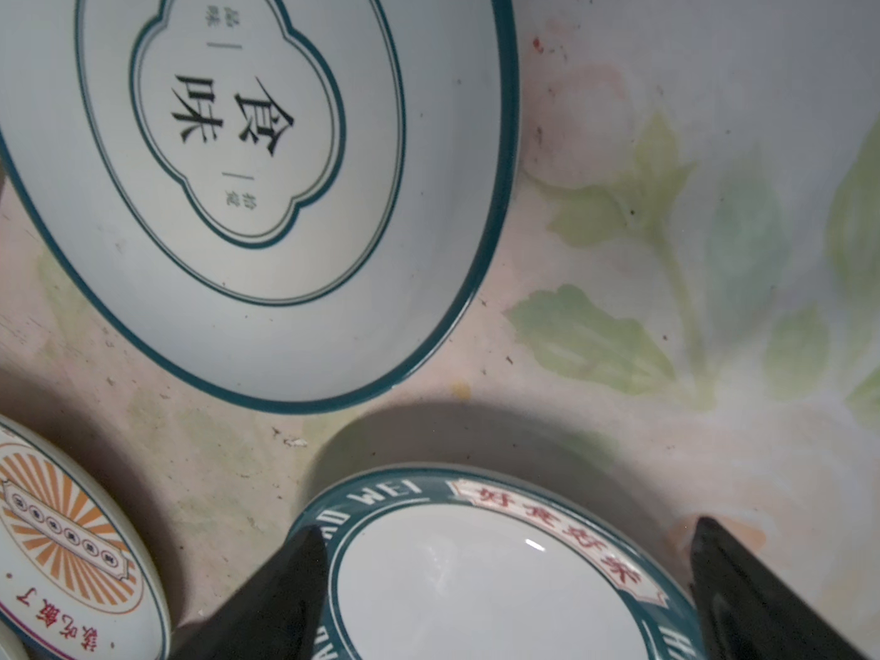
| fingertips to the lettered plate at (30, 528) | 32cm |
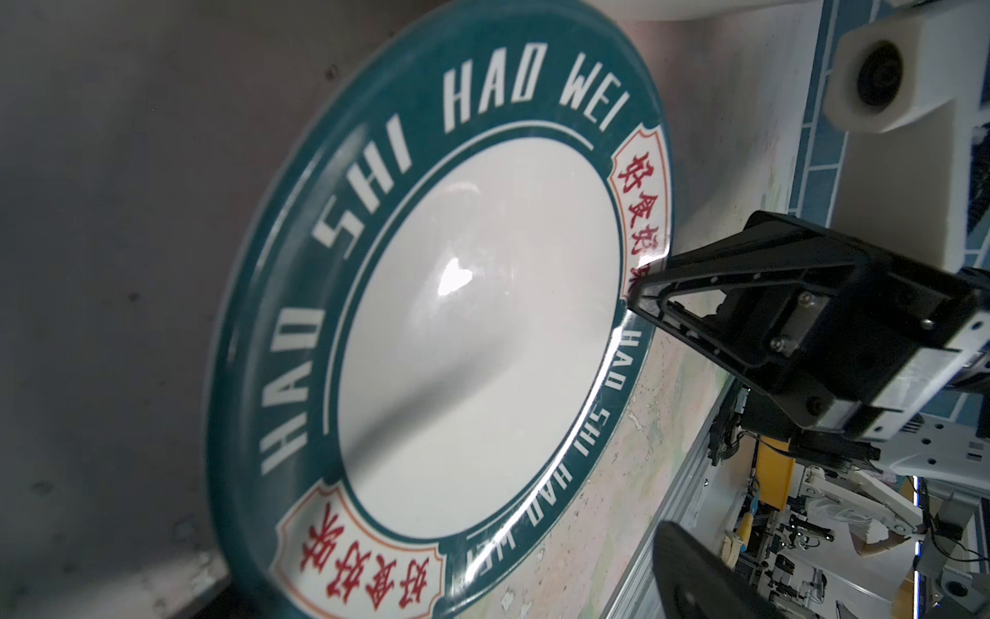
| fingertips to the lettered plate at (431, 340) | 5cm |
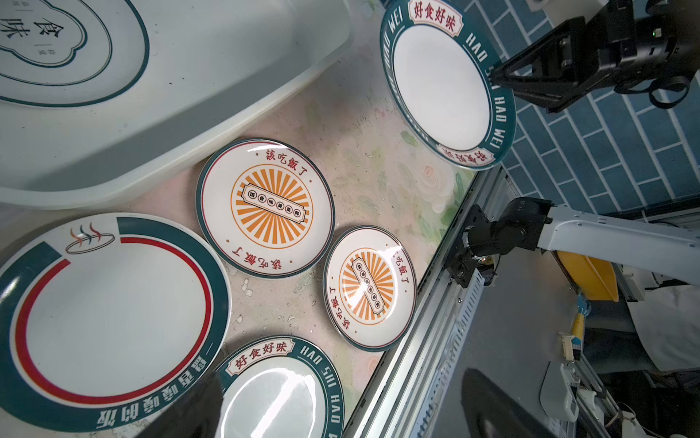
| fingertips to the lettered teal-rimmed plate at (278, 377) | 24cm |
